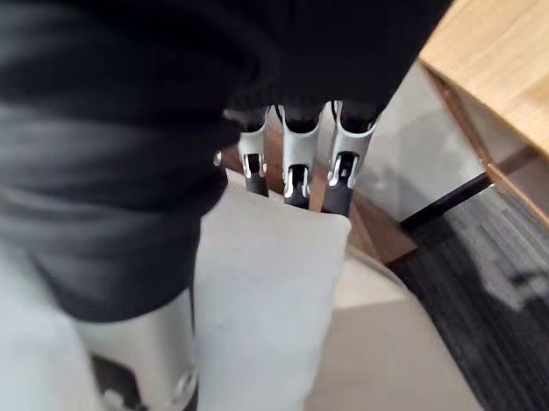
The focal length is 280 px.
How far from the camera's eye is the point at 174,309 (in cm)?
7.4

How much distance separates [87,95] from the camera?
1.80 inches

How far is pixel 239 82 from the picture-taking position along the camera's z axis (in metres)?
0.066

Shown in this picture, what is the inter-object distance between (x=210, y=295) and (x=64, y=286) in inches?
2.55

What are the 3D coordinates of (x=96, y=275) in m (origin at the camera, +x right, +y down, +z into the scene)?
(-0.041, 0.016, 0.062)

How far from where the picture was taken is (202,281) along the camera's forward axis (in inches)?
4.79

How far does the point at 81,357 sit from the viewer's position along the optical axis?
79 millimetres

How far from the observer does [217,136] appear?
2.51 inches

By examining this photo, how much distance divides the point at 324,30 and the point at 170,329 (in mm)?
83

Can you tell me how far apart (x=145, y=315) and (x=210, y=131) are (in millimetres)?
50

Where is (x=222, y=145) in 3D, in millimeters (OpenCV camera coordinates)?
(-12, -14, 66)

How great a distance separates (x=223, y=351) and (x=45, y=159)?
3.90 inches

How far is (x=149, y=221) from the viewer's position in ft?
0.196

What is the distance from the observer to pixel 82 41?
1.68 inches

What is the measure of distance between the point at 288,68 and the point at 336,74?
1.5 cm

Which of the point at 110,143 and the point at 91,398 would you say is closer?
the point at 110,143

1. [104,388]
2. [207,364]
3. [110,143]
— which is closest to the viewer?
[110,143]

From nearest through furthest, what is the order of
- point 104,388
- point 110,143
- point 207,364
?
point 110,143
point 104,388
point 207,364

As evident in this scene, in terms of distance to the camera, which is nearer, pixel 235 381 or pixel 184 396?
pixel 184 396

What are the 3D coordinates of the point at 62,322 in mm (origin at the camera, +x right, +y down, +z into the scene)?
(-63, 35, 79)

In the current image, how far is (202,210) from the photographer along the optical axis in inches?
2.73
